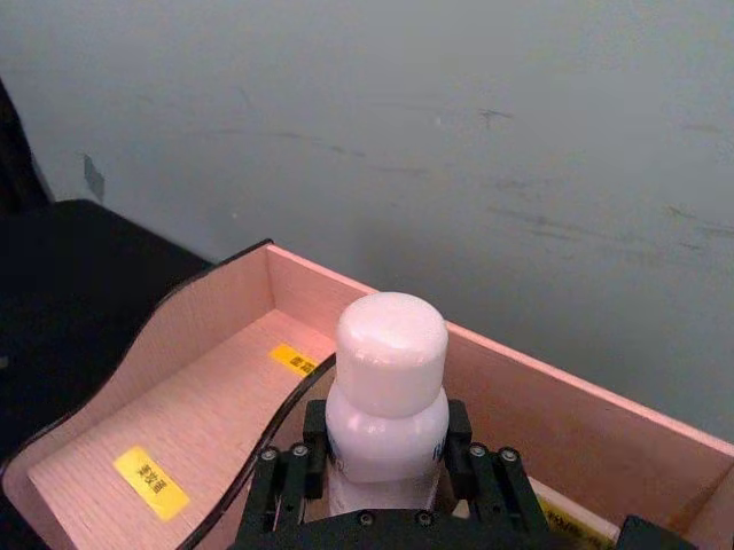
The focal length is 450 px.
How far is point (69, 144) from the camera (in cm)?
68.0
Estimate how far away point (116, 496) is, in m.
0.217
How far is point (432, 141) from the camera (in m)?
0.299
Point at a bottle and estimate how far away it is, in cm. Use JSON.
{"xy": [385, 401], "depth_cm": 13.0}
